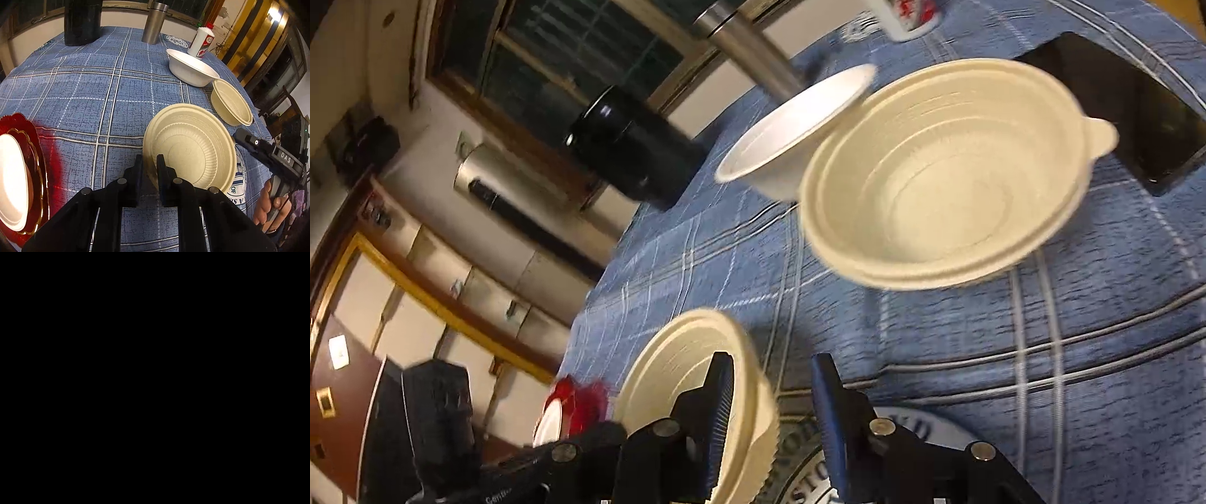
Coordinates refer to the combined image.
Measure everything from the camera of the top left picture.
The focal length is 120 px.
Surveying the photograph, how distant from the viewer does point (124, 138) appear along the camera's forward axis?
0.16m

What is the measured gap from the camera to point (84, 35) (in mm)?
266

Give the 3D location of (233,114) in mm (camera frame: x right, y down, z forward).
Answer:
(158, -23, 184)

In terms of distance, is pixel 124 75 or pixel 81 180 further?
pixel 124 75

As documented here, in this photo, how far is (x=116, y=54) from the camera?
27.3cm

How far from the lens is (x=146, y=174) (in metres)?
0.14

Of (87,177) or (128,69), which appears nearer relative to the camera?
(87,177)

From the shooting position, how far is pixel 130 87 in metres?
0.22

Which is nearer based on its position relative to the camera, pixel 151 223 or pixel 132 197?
pixel 132 197

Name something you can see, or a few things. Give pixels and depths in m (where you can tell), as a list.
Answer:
- dark cylinder [82, 21]
- white bowl [191, 68]: 0.210 m
- blue checked tablecloth [96, 87]: 0.201 m
- white plate [11, 174]
- red label [202, 43]: 0.341 m
- red plate [39, 155]

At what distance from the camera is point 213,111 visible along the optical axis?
9.21 inches

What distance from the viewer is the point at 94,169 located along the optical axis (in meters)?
0.13

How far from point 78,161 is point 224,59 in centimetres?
162.3

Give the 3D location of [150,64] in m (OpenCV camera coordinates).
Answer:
(0.004, -0.151, 0.262)

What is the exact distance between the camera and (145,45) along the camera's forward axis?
0.35m

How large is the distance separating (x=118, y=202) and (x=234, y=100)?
12.76 inches

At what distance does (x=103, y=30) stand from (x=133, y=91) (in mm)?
459

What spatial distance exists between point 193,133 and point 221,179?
8.2 cm
